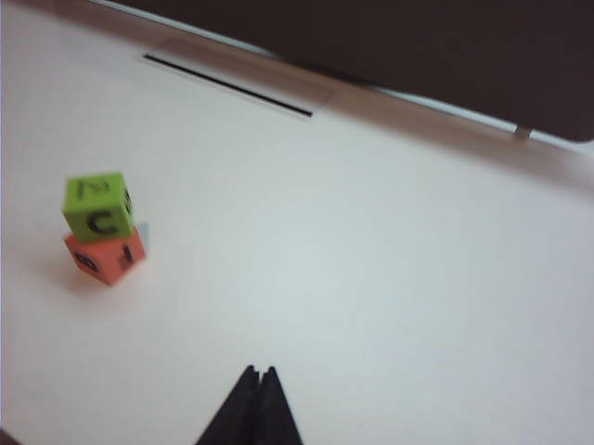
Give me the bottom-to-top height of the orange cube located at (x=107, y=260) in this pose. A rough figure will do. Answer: around 5cm
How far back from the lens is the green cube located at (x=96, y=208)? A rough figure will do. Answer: around 40cm
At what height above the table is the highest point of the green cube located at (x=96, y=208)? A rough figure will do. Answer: around 10cm
